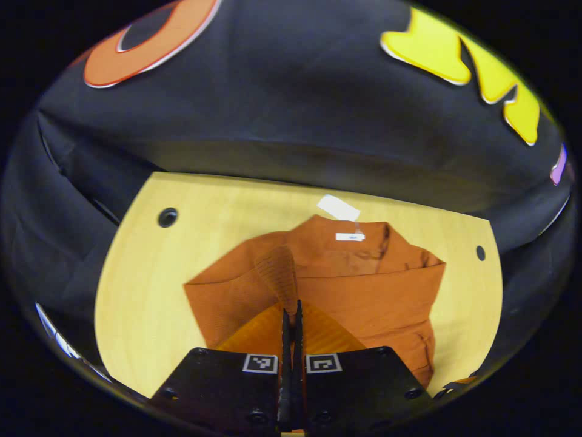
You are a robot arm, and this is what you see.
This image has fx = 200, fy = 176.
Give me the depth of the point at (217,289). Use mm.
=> 302 mm
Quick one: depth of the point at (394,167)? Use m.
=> 0.263 m
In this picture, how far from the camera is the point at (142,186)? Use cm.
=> 45.3 cm
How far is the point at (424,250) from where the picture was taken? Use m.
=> 0.359 m
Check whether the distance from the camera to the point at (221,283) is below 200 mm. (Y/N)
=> N
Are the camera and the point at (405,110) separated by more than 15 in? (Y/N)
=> N
